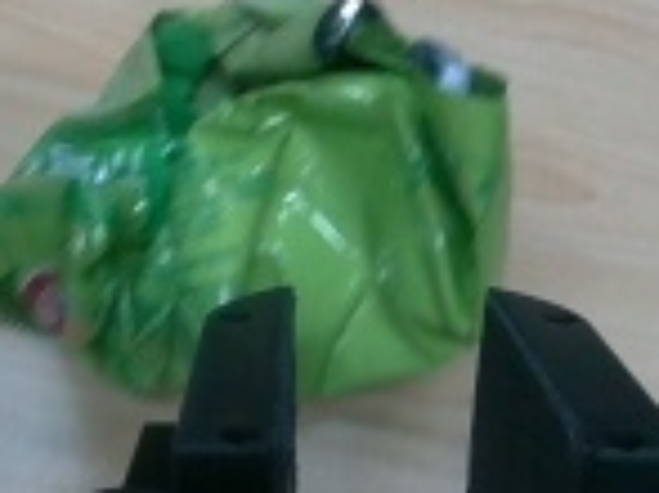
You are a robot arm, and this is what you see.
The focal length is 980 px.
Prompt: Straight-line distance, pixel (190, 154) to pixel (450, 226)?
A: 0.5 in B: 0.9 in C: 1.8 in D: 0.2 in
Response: C

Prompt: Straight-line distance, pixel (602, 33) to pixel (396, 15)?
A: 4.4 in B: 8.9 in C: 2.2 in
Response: C

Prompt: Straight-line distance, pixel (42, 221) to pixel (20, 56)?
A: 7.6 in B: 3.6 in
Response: B

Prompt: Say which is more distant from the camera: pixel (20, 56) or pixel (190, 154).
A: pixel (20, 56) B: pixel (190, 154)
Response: A

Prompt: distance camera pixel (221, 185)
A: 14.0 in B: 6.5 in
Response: B

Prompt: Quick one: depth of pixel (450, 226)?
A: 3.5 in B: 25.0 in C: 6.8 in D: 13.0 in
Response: C

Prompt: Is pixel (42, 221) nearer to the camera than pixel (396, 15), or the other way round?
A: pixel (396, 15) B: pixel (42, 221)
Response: B

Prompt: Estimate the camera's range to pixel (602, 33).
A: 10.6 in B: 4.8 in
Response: A

